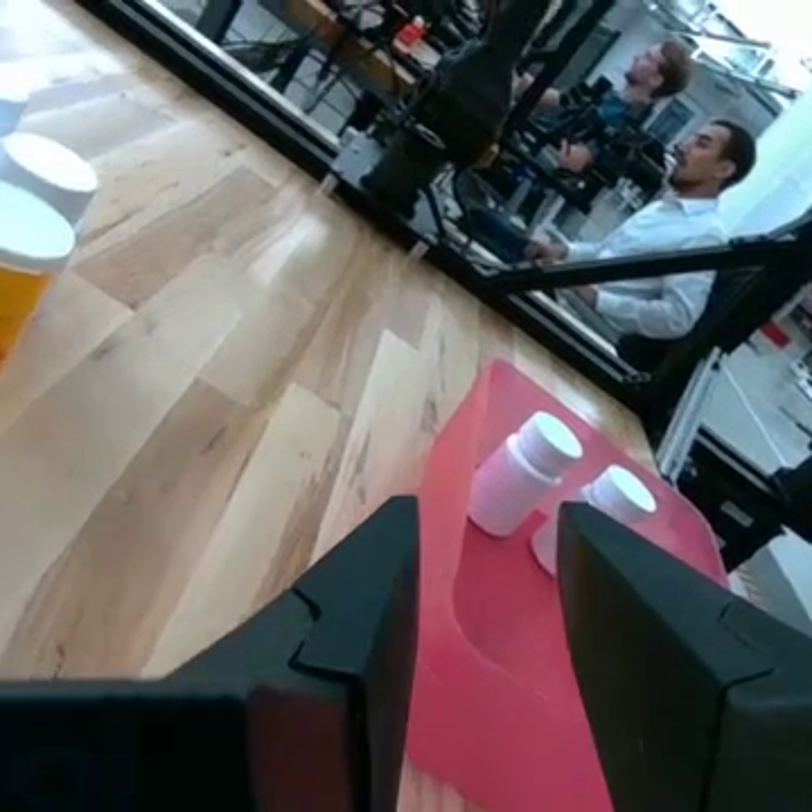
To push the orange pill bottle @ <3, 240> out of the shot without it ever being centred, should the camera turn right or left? right
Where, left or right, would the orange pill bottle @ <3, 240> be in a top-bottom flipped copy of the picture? left
